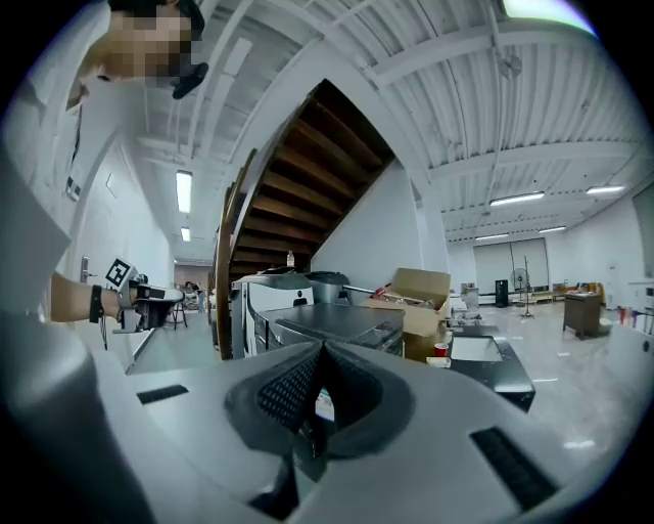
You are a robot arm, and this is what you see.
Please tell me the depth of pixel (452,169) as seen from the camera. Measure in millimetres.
1617
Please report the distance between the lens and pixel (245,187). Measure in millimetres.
1711
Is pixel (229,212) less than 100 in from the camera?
Yes
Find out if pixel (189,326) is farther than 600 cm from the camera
No
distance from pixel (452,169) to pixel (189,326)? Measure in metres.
5.490
